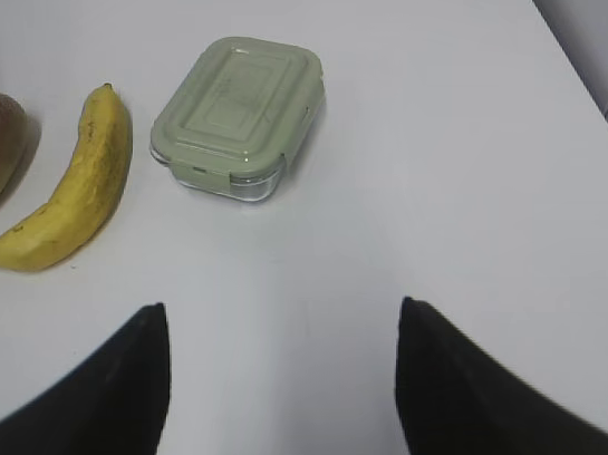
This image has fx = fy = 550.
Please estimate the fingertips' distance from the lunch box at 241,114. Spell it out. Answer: thirty centimetres
